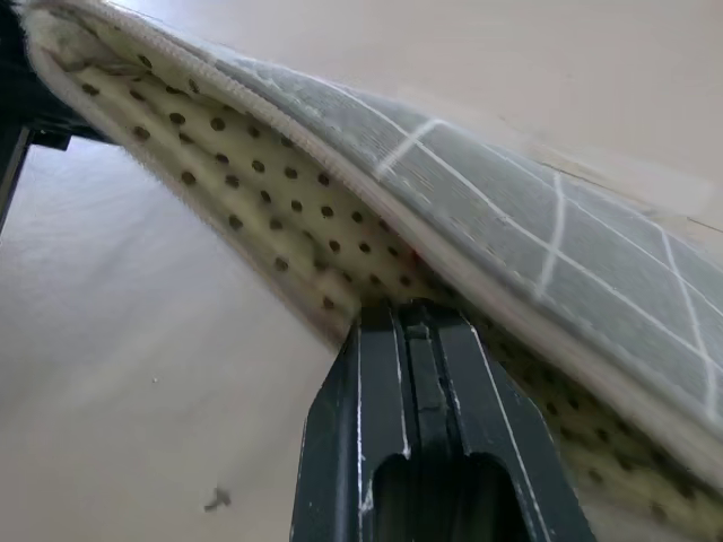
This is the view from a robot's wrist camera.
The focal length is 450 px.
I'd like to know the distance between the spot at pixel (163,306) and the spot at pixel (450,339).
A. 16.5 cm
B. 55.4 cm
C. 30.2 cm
A
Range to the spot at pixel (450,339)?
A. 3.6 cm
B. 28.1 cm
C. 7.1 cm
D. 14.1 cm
C
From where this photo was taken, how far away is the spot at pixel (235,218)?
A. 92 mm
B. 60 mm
A
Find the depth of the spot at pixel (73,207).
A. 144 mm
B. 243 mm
B
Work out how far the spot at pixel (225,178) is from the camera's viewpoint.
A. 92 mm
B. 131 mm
A
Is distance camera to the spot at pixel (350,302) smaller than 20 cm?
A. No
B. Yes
B
